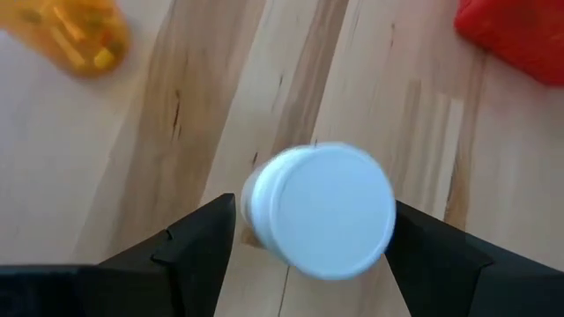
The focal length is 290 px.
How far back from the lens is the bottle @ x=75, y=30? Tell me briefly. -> The bottle @ x=75, y=30 sits 12.0 centimeters from the camera.
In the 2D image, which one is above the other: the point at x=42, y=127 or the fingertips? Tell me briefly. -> The point at x=42, y=127 appears above the fingertips in the 2D image.
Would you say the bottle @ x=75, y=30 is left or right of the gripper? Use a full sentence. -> Relative to the end effector, the bottle @ x=75, y=30 falls on the left.
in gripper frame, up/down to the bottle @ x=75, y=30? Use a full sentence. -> The TCP, moving up or down in the tool frame to center on the bottle @ x=75, y=30, needs to go 6.7 centimeters up.
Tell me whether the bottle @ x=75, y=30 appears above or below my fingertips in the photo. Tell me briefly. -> In the photo, the bottle @ x=75, y=30 is above the fingertips.
